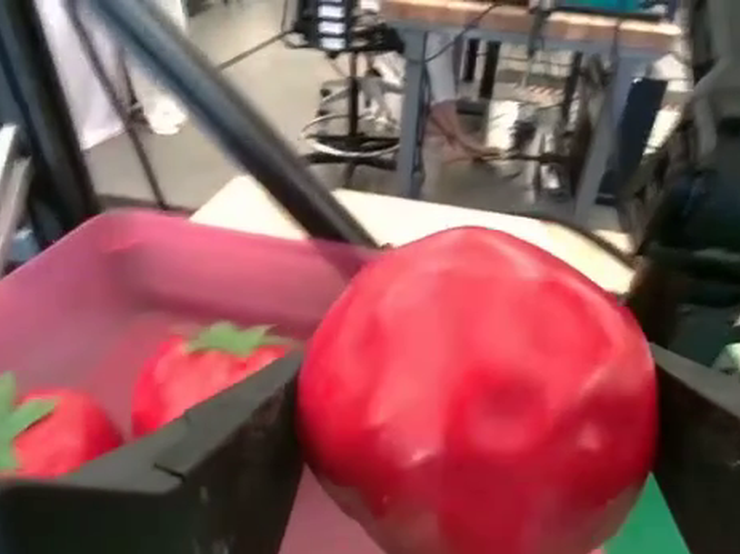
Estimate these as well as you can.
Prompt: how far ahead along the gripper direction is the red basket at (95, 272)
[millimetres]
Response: 163mm

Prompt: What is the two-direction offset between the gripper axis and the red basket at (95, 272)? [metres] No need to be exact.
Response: 0.18m left, then 0.03m down

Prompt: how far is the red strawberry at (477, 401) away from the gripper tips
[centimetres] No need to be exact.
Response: 4cm

